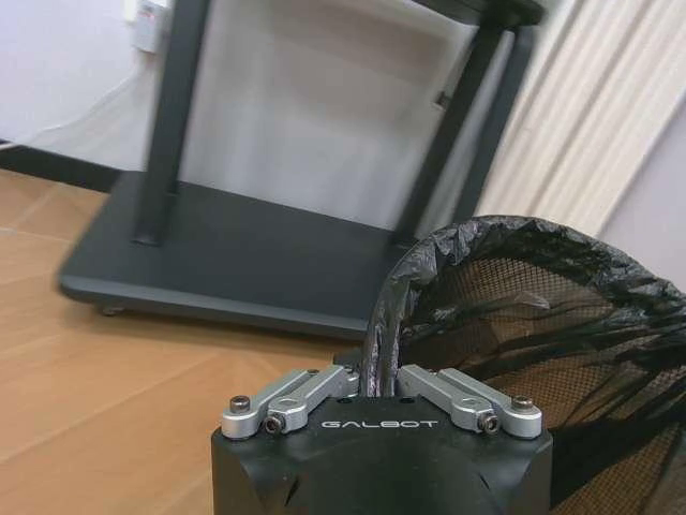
<question>How far away does the surface at x=25, y=170 sit from the point where this was shot?</question>
<answer>87 centimetres</answer>
<question>What's the depth to the surface at x=334, y=106?</question>
<answer>92 centimetres</answer>
<question>For the surface at x=381, y=153 and the surface at x=66, y=311, whose distance to the camera is larger?</question>
<answer>the surface at x=381, y=153</answer>
<question>Work out how far the surface at x=286, y=90 is from the camera's viewpoint.</question>
<answer>89 centimetres</answer>
<question>In the actual world, the surface at x=66, y=311 is how far from the surface at x=334, y=106?</question>
<answer>65 centimetres</answer>
